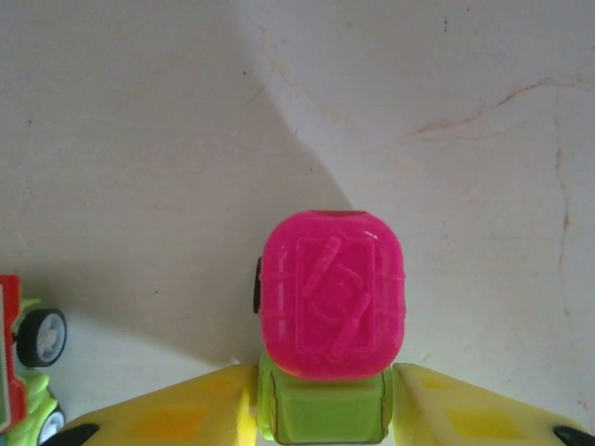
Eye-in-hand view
The separation between the fingertips and the pink-topped truck at (x=331, y=324) measures 3.6 cm.
